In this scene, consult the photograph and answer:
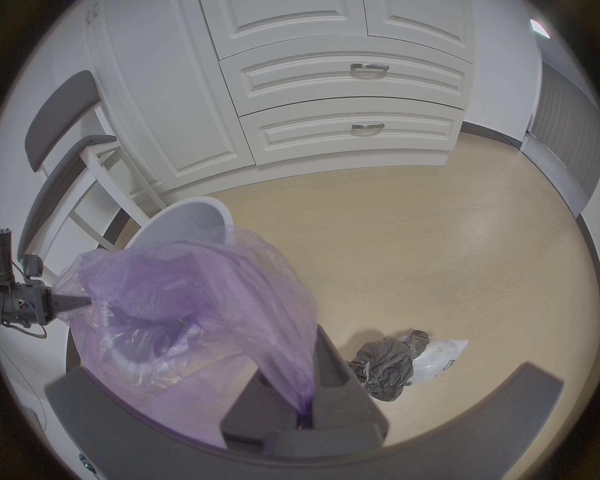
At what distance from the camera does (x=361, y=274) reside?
0.344m

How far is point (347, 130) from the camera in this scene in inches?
17.74

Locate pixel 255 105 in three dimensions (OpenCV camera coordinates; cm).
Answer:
(-12.8, -39.5, 38.2)

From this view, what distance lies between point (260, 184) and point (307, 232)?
0.323 metres

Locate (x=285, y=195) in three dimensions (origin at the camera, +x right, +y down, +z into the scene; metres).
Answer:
(-0.048, -0.156, 0.548)

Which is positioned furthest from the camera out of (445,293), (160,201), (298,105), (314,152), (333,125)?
(160,201)

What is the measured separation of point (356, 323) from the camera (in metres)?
0.288

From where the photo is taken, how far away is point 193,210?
0.214 metres

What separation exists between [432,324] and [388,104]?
0.597m

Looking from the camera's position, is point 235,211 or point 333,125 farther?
point 235,211

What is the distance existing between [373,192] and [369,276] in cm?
28.9

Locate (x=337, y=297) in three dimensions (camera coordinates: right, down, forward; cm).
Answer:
(7.9, 11.9, 32.4)

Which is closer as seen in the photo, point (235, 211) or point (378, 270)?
point (378, 270)

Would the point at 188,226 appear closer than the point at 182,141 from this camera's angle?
Yes

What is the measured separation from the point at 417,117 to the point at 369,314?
2.021ft

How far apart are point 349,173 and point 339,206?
0.603 ft

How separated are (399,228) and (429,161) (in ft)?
1.356

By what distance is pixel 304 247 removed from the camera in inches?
16.19

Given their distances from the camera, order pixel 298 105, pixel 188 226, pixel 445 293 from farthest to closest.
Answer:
pixel 298 105
pixel 445 293
pixel 188 226

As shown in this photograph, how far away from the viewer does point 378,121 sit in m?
0.415

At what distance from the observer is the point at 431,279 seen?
11.84 inches

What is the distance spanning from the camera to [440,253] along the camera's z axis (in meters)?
0.329

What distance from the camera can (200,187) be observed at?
0.622 m
